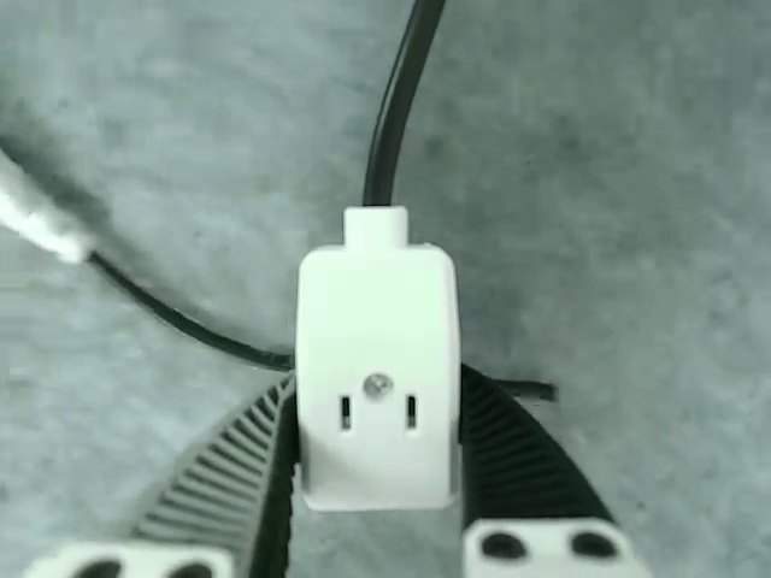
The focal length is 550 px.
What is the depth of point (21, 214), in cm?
13.7
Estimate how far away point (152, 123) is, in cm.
13.6
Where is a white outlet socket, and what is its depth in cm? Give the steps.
Position in the image: (376, 313)
Edge pixels: (378, 207), (378, 509)
Apparent size = 509 − 207 = 302 px
True size ≈ 5.7 cm
Distance from the camera = focal length × true size ÷ apparent size = 550 × 5.7 ÷ 302 = 10.4 cm
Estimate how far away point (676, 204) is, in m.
0.138
